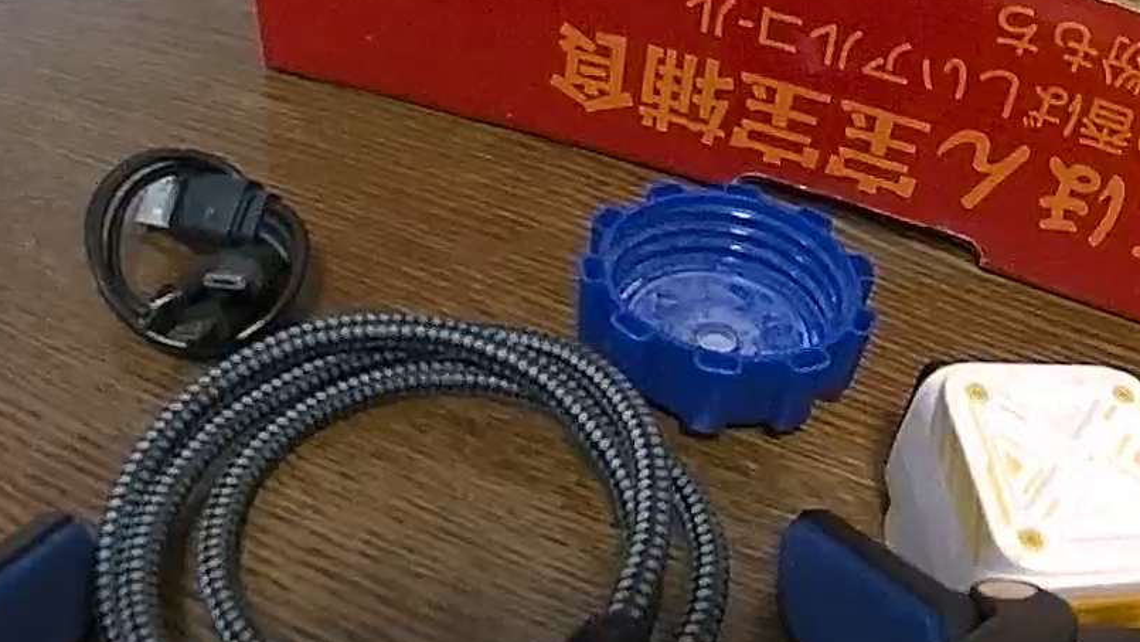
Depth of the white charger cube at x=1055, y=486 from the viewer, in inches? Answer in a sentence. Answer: Relative to the camera, the white charger cube at x=1055, y=486 sits at a depth of 5.0 inches.
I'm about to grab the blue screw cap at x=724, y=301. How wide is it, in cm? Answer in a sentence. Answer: The physical width of the blue screw cap at x=724, y=301 comes out to 5.4 centimeters.
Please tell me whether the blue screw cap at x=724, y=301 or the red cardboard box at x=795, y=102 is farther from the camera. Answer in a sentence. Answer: Given the blue screw cap at x=724, y=301 and the red cardboard box at x=795, y=102, the farther one from the lens is the red cardboard box.
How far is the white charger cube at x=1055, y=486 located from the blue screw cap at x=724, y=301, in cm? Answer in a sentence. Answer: Measured in 3D, the distance from the white charger cube at x=1055, y=486 to the blue screw cap at x=724, y=301 is 7.2 centimeters.
